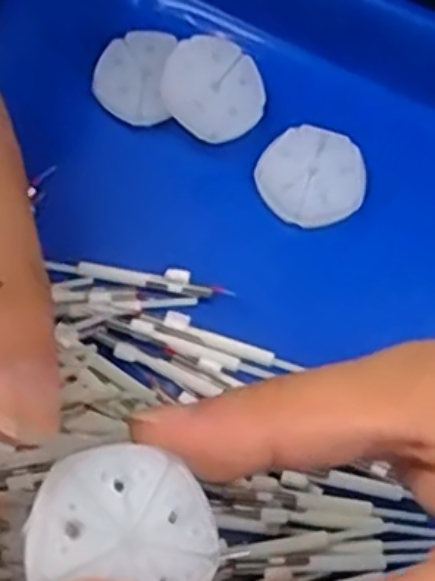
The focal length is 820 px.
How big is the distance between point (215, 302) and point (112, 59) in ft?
0.339

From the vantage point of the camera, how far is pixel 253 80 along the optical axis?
0.316 meters

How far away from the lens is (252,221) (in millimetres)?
305

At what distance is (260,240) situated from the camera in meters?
0.302

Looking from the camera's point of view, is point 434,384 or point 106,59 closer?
point 434,384

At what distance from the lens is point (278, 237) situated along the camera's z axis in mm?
304

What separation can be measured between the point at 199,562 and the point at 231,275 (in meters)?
0.146

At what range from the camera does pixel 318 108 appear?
0.342 m

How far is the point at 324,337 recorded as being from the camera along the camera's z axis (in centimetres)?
28.4

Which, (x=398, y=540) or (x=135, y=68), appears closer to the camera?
(x=398, y=540)

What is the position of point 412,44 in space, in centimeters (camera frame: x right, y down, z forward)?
(7.6, -9.5, 34.6)

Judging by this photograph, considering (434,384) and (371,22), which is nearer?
(434,384)

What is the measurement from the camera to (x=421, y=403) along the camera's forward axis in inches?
6.31

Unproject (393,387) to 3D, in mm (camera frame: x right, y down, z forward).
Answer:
(35, 20, 164)

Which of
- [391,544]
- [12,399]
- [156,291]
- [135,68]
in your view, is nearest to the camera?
[12,399]

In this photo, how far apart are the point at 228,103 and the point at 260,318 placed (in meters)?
0.082

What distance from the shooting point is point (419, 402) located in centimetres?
16.1

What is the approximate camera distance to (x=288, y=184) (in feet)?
0.990

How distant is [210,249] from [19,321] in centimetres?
15.2

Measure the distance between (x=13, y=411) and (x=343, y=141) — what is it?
19.7 centimetres

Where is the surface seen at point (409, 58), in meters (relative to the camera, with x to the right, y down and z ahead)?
(0.075, -0.090, 0.346)

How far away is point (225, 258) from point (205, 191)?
31mm

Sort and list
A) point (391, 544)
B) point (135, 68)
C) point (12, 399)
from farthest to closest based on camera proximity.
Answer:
point (135, 68) → point (391, 544) → point (12, 399)
